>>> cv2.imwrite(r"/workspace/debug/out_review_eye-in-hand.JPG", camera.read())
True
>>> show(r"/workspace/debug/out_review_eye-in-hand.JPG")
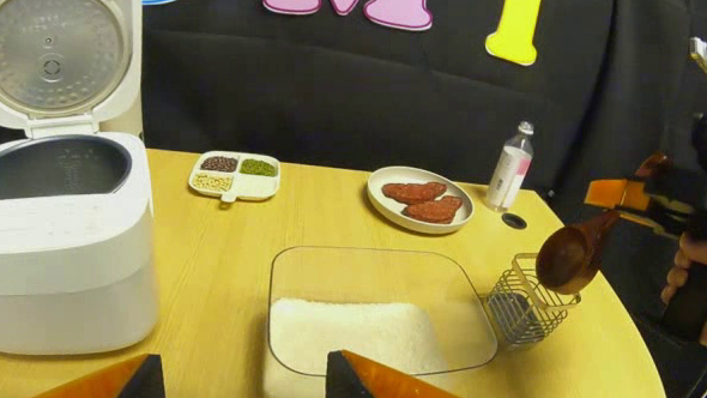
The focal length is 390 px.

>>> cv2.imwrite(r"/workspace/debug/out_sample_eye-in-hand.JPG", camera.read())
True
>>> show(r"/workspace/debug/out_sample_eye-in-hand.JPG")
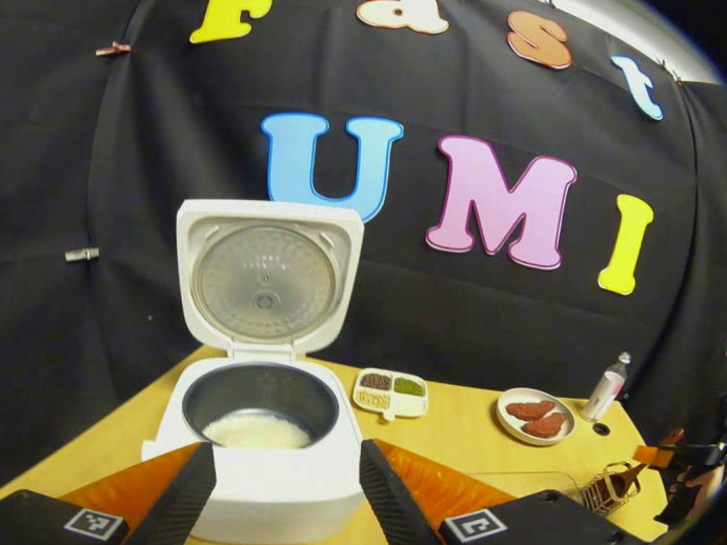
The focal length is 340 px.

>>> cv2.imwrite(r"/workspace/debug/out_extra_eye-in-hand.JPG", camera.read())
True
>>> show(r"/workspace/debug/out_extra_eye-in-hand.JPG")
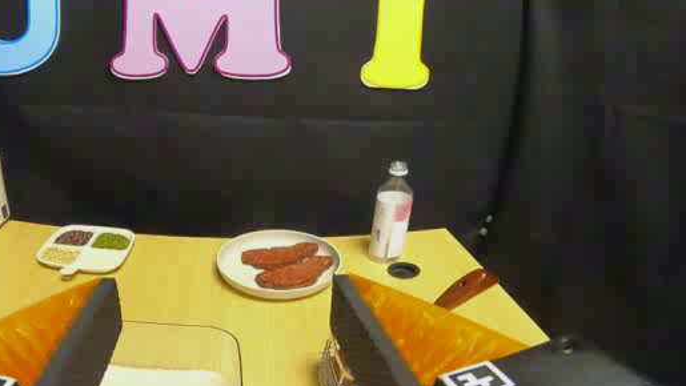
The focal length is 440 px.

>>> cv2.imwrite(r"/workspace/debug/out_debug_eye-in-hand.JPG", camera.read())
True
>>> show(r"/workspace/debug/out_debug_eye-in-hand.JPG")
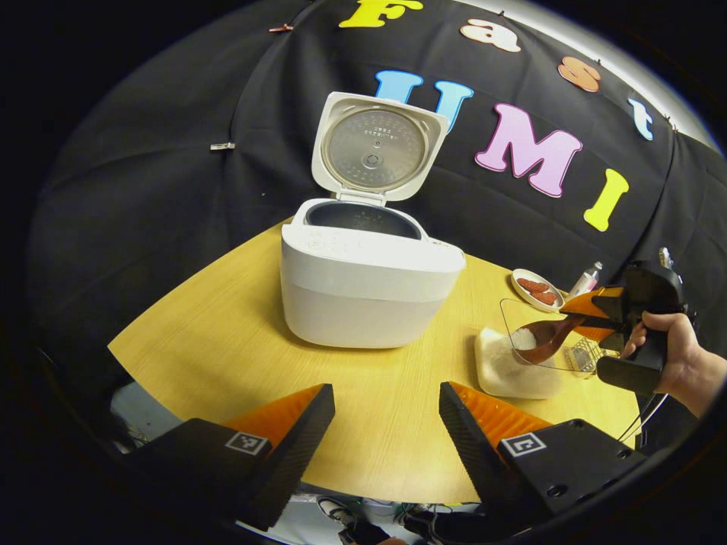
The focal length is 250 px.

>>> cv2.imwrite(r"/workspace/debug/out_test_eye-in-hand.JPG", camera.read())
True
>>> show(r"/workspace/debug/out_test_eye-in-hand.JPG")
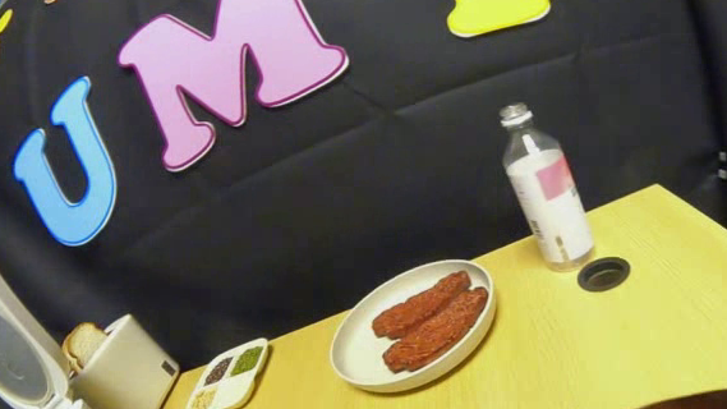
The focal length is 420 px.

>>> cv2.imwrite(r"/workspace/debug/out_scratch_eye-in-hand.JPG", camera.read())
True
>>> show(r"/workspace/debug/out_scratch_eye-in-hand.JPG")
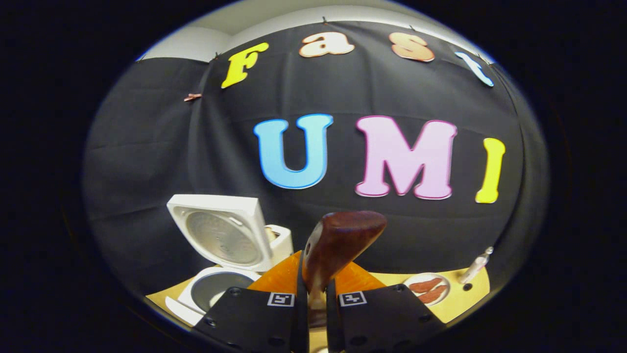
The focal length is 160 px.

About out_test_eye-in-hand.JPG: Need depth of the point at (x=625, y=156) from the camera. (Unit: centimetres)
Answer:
It's 58.6 cm away.
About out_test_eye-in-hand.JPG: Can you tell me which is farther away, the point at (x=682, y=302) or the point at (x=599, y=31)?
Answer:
My answer is the point at (x=599, y=31).
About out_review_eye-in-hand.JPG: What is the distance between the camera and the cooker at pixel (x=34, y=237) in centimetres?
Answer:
Maybe 19.2 cm.
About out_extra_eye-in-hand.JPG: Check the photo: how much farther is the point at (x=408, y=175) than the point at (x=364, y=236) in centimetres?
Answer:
15.5 cm.
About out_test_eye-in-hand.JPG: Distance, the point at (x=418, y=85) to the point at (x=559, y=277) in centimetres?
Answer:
Roughly 38.6 cm.
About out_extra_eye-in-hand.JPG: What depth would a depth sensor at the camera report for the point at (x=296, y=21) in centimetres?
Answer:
The camera is 78.3 cm from the point at (x=296, y=21).
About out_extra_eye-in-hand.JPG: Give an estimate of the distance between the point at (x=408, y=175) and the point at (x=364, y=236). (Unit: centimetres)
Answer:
Approximately 23.6 cm.
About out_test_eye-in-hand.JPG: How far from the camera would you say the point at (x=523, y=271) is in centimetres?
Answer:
42.7 cm from the camera.
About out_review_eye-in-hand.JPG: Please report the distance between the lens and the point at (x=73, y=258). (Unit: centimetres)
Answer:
Around 20.7 cm.
